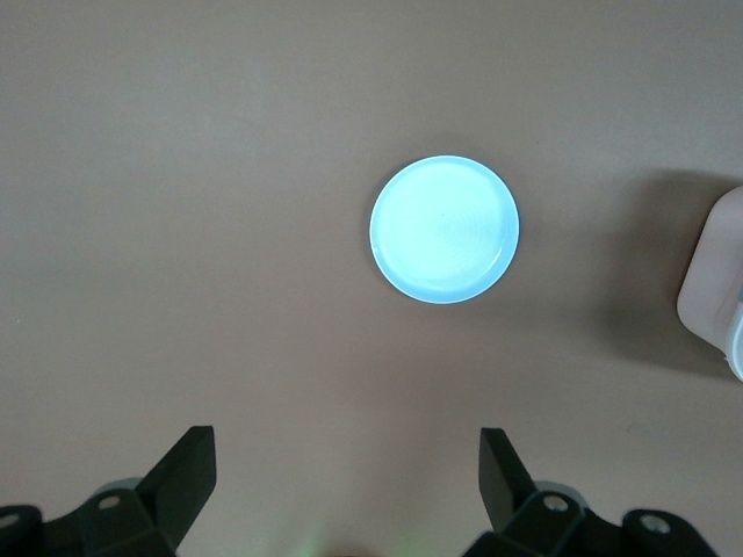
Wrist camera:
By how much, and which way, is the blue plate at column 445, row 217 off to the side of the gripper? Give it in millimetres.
That's 98 mm to the right.
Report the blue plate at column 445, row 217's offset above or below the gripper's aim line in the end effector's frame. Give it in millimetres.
Shift 109 mm up.
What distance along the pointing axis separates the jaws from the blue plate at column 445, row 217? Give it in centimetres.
41.7 cm from the fingertips.
